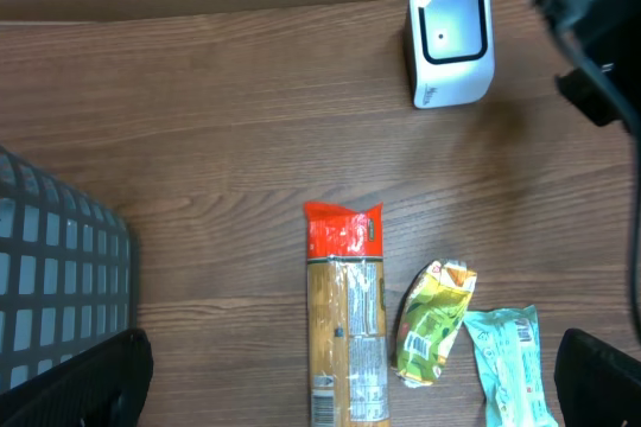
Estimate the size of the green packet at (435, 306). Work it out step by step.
Physical span ~ 13.3 cm
Opposite edges: (406, 383), (453, 261)
Apparent span = sqrt((453 - 406)**2 + (383 - 261)**2) = 131 px
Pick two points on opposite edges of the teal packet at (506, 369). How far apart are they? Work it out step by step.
Physical span ~ 6.4 cm
Opposite edges: (479, 375), (540, 364)
Apparent span = sqrt((540 - 479)**2 + (375 - 364)**2) = 62 px
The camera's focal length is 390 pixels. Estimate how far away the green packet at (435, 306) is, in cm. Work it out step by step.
Distance = focal length * physical span / apparent span = 390 * 13.3 / 131 = 39.6 cm
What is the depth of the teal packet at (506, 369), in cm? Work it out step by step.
Distance = focal length * physical span / apparent span = 390 * 6.4 / 62 = 40.3 cm
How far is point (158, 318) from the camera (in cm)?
44.1
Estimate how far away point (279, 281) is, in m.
0.447
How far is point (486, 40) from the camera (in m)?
0.427
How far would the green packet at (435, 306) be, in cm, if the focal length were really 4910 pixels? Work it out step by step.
Distance = focal length * physical span / apparent span = 4910 * 13.3 / 131 = 498.5 cm
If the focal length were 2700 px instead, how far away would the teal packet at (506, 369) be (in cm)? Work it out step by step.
Distance = focal length * physical span / apparent span = 2700 * 6.4 / 62 = 278.7 cm
